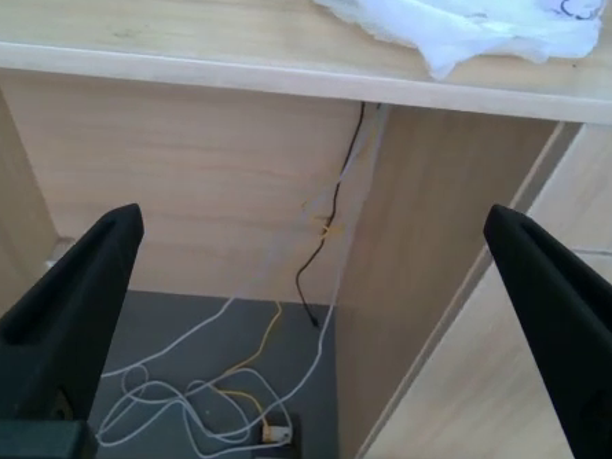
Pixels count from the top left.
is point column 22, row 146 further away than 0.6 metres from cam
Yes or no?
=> Yes
